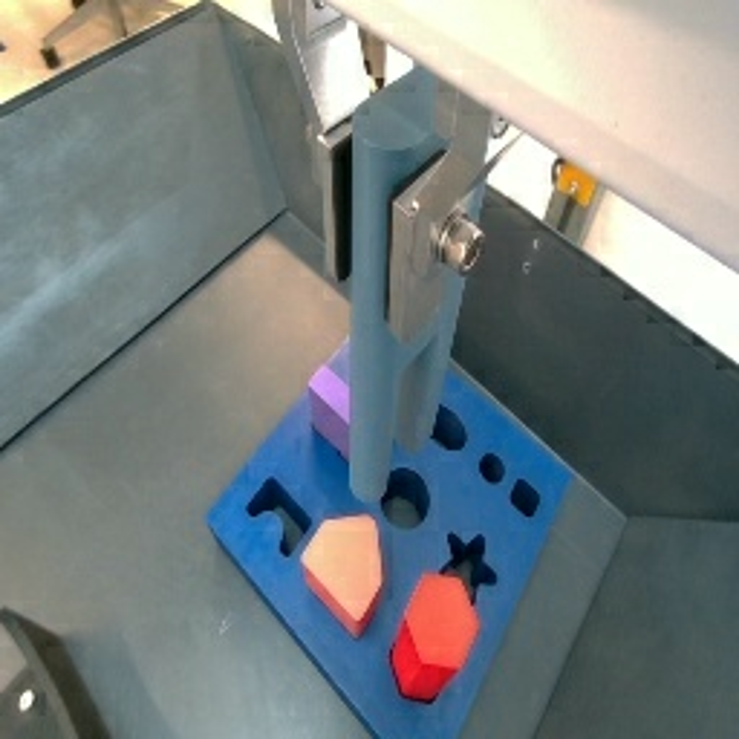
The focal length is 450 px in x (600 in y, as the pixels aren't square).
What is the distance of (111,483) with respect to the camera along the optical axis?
44.0 centimetres

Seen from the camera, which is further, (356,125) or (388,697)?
(388,697)

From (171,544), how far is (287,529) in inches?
4.32

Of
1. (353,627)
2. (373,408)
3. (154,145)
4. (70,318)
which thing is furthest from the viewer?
(154,145)

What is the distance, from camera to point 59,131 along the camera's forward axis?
18.75 inches

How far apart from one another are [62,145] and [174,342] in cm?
19.2

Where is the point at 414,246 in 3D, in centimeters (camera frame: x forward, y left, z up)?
(12.2, -1.4, 2.5)

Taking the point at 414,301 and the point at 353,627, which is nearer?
the point at 414,301

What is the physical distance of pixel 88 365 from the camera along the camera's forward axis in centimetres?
48.9

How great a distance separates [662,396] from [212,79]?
0.560m

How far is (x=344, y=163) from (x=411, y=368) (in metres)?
0.089

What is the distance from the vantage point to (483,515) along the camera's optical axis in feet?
1.256

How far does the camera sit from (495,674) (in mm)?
374

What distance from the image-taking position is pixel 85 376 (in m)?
0.490

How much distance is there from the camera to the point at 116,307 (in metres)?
0.504

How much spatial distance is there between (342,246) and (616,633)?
361 millimetres

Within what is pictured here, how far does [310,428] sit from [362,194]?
0.301 m

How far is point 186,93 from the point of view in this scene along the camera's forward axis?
0.545 meters

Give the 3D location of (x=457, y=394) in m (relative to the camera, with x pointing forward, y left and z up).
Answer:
(0.434, -0.093, -0.018)

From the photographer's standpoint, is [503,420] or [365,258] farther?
[503,420]

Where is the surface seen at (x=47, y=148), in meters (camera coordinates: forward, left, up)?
(0.470, 0.330, 0.175)

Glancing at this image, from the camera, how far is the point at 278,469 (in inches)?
15.61

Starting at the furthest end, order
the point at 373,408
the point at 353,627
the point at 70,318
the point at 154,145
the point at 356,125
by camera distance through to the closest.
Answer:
1. the point at 154,145
2. the point at 70,318
3. the point at 353,627
4. the point at 373,408
5. the point at 356,125
